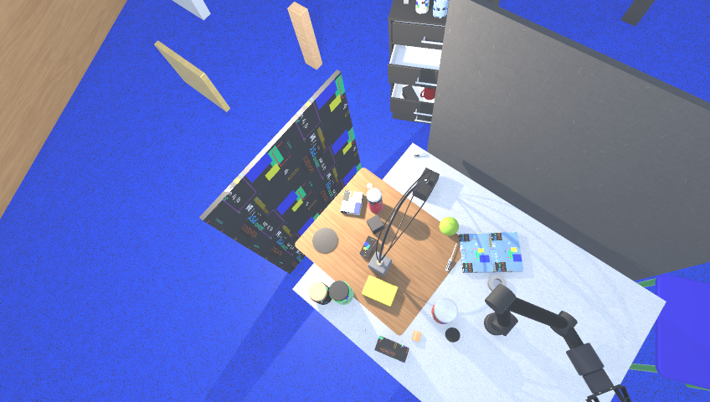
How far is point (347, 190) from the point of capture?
4.715ft

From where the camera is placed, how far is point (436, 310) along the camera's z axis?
1.172 m

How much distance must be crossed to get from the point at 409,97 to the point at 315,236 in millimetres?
1355

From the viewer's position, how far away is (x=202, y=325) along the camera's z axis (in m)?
2.287

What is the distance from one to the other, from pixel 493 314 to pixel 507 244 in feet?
0.818

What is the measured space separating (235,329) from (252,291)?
0.235m

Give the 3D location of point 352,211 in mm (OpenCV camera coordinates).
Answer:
(-11, 39, 1405)

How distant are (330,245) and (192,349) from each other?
4.654 ft

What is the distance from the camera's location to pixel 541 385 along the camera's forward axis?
3.824 feet

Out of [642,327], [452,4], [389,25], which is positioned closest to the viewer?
[452,4]

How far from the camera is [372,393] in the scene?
80.99 inches

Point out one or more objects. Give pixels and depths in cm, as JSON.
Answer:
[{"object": "box", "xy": [352, 203], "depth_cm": 141.7}, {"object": "coaster", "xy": [325, 240], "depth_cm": 139.9}, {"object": "cap", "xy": [452, 334], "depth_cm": 122.3}, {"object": "book", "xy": [491, 252], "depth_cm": 130.4}]

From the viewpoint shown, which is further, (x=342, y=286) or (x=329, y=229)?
(x=329, y=229)

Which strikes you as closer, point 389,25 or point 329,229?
point 329,229

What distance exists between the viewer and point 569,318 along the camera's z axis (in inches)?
44.49

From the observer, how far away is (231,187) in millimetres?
1331

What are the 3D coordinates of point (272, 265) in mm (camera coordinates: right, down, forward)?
(-520, 409, 2368)

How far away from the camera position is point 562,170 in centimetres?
127.8
